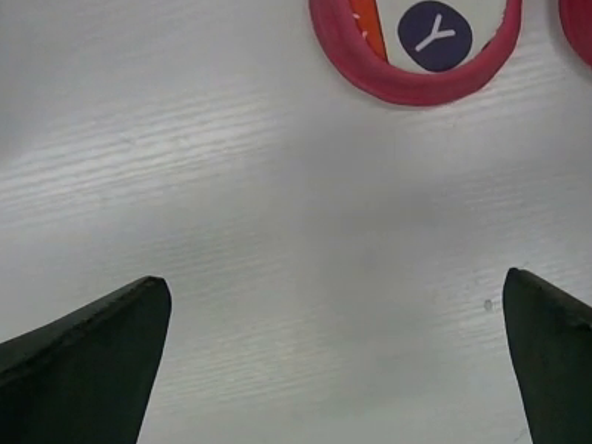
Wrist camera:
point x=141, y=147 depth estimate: 26.6 centimetres.
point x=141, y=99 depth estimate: 26.2 centimetres.
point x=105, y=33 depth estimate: 25.9 centimetres.
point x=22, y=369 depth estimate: 9.2 centimetres.
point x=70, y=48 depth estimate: 26.2 centimetres.
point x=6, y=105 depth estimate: 27.0 centimetres.
